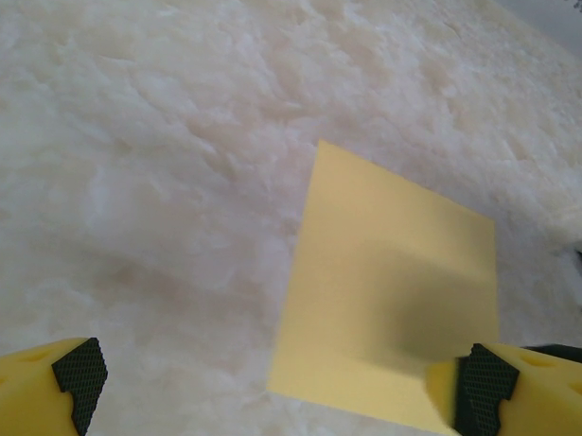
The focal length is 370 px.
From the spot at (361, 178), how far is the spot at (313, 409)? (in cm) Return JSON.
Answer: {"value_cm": 17.4}
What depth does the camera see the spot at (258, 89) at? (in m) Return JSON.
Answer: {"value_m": 0.294}
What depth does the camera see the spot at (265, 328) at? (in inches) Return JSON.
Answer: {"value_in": 9.0}
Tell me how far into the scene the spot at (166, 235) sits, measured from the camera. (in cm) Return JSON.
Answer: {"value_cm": 22.5}
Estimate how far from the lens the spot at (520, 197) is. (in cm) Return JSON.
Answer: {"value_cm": 38.5}
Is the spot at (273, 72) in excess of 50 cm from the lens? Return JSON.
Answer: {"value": false}
